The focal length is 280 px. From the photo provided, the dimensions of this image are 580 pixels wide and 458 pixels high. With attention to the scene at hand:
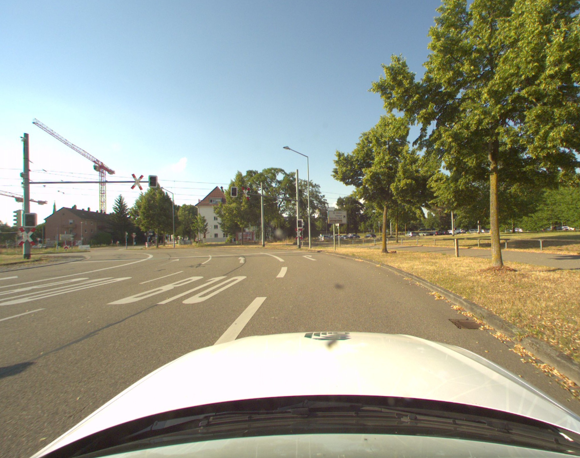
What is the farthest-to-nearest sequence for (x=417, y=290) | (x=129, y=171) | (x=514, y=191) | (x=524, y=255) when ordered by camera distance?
(x=129, y=171) → (x=514, y=191) → (x=524, y=255) → (x=417, y=290)

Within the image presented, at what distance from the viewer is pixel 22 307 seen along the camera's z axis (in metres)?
7.07

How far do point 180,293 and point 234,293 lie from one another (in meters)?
1.54

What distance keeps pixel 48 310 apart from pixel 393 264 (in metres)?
10.7

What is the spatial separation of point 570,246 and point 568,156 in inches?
423

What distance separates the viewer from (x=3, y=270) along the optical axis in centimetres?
1573

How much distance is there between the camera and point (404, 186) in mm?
14864

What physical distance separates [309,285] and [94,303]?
5.21 metres

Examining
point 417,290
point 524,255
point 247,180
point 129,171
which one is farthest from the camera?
point 247,180

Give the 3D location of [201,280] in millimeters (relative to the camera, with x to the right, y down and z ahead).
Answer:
(-2986, 1767, 10079)

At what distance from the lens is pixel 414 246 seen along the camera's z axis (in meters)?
23.7

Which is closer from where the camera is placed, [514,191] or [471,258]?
[471,258]

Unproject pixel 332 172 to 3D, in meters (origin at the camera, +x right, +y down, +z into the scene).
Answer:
(2.88, -3.65, 17.76)

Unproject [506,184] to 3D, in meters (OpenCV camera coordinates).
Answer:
(7.46, -1.50, 8.58)

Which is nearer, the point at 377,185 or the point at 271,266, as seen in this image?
the point at 271,266

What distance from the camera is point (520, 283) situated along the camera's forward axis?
20.4 feet

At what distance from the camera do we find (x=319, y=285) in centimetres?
799

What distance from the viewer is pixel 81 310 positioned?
21.4ft

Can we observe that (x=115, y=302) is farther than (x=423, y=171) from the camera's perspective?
No

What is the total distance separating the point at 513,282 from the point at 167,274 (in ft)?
39.6

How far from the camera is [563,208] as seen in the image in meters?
34.7

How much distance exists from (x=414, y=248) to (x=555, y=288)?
1571 centimetres

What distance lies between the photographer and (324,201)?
5744cm
